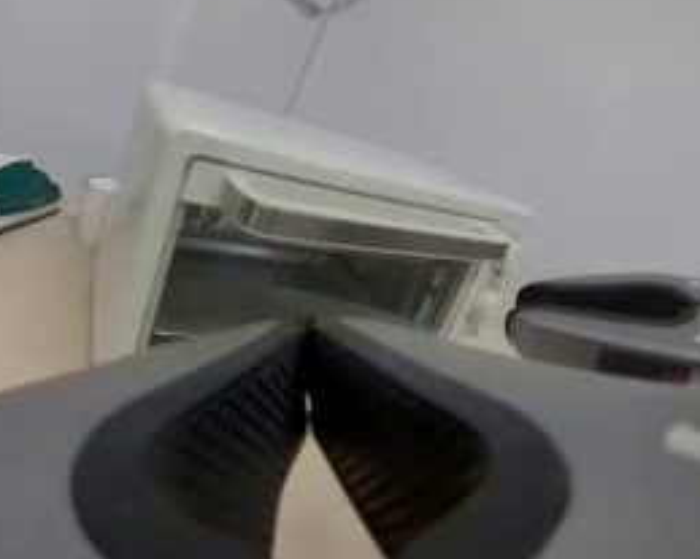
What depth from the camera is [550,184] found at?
1512 millimetres

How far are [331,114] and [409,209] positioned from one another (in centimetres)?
146.5

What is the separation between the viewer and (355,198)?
1.046 feet

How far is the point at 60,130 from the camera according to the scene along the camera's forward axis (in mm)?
914

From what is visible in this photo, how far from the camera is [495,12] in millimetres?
1374

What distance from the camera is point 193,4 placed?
3.413 ft

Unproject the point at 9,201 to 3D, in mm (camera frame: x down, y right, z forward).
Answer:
(-71, -456, 439)

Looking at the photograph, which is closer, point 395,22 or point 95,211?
point 95,211

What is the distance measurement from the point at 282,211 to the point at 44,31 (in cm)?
100.3

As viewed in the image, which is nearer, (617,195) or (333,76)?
(617,195)

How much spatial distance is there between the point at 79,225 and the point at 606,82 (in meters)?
1.750

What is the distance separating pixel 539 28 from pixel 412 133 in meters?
0.678

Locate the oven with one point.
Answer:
[295, 238]

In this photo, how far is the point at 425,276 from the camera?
50.0 centimetres

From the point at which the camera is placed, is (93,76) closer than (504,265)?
No

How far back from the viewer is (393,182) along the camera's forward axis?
1.077 feet

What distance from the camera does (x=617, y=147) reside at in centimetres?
140.1

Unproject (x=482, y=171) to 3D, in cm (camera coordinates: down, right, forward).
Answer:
(-40.1, 53.2, 156.6)
